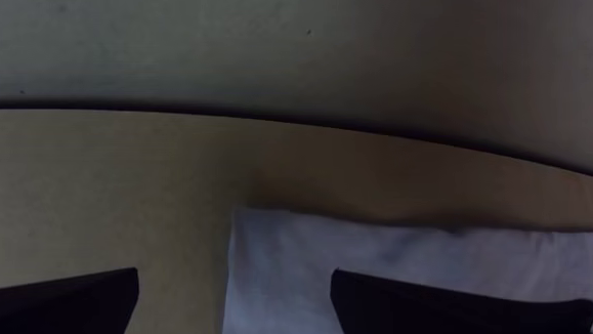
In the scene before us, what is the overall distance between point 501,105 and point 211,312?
0.224 m

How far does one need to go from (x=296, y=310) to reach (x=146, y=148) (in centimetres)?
11.6

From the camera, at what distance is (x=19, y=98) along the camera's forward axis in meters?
0.183

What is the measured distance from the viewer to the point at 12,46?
145 mm

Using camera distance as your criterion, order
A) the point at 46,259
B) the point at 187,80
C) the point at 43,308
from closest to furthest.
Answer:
the point at 43,308
the point at 46,259
the point at 187,80

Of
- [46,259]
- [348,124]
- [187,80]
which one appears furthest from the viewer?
[348,124]

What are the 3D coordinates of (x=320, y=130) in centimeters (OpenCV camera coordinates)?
(1.4, -2.2, 21.0)

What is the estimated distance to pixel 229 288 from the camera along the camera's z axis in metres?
0.160

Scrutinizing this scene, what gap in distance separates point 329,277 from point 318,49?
11.7cm

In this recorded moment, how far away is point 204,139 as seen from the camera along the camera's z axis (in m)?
0.189

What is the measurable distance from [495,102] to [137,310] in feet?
0.818

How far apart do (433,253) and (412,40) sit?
119 mm

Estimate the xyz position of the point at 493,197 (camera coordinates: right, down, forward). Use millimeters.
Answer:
(144, 19, 228)

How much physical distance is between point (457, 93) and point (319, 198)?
114 millimetres

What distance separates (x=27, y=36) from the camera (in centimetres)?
14.2

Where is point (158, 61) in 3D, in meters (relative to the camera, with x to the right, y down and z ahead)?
(-0.074, -0.059, 0.178)

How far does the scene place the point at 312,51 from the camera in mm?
181

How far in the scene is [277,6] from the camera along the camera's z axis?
0.503 ft

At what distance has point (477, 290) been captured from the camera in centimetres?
18.9

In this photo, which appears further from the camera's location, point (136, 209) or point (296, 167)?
point (296, 167)

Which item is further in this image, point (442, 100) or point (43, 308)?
point (442, 100)

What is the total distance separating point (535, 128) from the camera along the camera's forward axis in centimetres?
23.6
